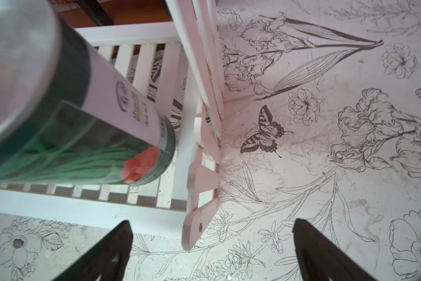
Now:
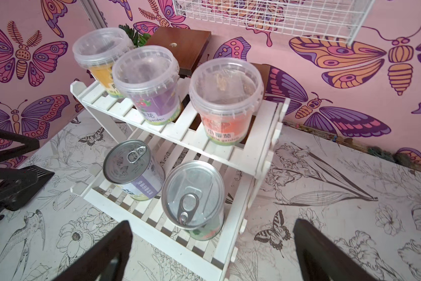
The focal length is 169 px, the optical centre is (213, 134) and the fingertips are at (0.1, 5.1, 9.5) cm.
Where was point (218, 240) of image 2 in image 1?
[173, 170]
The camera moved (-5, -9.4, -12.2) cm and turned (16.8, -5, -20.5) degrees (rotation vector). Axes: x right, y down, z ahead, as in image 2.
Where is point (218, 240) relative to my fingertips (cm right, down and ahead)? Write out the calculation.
Match in image 1: (173, 170)
Lens distortion: small
With the camera's turn undone = (173, 170) rotated by (-16.8, 5, 20.5) degrees = (165, 209)
Parallax in x = 165 - 218 = -53 px
Pixels from centre = 165 - 213 = -48 px
Depth = (focal length * move right - pixels from centre * move ahead) / parallax = (169 * (-5) - (-48) * (-12.2)) / (-53) = (-845 - 585.6) / (-53) = -1430.6 / (-53) = 27.0 cm
Right of the camera ~ 0.8 cm
Down from the camera ~ 15.8 cm
From the fingertips = (right, down, depth) - fingertips = (0.8, 15.8, 27.0) - (0.1, 5.1, 9.5) = (0.7, 10.7, 17.5) cm
If I closed now, would that point be between the fingertips? no
